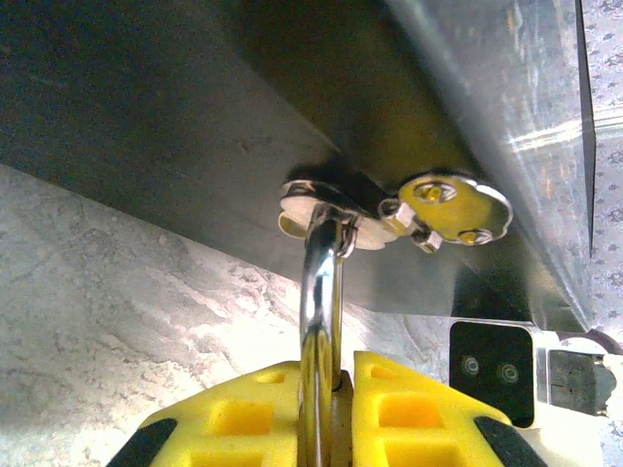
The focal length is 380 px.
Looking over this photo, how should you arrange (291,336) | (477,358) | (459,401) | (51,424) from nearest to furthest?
(459,401), (51,424), (291,336), (477,358)

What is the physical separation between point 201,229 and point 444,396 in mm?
69

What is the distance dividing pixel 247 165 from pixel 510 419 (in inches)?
6.33

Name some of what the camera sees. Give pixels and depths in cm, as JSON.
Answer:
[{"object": "hasp", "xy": [326, 198], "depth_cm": 6.2}, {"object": "silvery shackle", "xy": [322, 283], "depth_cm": 6.4}]

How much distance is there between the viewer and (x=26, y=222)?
87mm

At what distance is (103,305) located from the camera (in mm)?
99

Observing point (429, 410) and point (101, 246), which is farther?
point (101, 246)

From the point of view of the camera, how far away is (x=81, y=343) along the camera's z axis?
0.10 meters

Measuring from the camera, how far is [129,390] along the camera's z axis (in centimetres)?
10.4

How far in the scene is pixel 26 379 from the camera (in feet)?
0.28

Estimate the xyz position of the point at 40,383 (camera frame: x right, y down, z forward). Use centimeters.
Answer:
(-6.5, 3.5, 8.8)

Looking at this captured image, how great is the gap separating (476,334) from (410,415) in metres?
0.12

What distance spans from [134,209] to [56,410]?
0.05m

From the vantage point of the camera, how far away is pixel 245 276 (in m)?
0.14

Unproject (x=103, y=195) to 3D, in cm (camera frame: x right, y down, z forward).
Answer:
(-4.8, -0.9, 8.6)

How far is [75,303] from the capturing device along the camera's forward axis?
0.309 feet

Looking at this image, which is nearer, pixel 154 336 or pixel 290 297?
pixel 154 336

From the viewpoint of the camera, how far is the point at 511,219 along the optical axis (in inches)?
2.33
